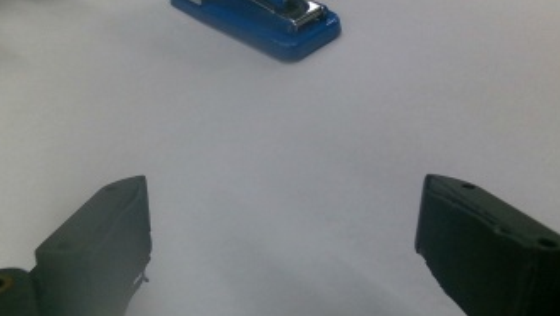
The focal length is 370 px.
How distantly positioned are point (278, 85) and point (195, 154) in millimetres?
63

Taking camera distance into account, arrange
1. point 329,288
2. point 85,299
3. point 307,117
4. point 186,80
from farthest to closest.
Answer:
point 186,80 > point 307,117 > point 329,288 > point 85,299

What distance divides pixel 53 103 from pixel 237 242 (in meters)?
0.147

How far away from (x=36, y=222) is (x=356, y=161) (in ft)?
0.469

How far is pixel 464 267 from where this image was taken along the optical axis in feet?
0.265

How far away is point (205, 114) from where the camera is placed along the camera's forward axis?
0.630 feet

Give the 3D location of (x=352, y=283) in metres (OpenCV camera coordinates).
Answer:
(0.025, 0.044, 0.129)

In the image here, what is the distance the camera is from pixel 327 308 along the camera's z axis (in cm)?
12.3

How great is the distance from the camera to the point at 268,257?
0.448 ft

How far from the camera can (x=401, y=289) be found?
0.127 metres

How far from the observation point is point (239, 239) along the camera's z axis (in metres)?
0.142

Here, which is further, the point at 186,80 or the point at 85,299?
the point at 186,80

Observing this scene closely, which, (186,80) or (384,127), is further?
(186,80)

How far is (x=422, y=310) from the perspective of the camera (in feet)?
0.403

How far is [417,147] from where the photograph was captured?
17.0cm

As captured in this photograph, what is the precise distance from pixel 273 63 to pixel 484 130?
0.114 m

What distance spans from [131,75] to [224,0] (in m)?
0.080

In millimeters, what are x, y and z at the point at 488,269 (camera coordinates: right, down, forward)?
(41, 22, 75)

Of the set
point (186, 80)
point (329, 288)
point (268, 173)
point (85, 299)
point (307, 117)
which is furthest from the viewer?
point (186, 80)

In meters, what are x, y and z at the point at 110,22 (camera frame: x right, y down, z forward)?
(-0.124, -0.099, 0.263)

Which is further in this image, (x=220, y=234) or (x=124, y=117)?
(x=124, y=117)

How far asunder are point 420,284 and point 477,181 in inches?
2.15

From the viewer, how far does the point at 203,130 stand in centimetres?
18.4
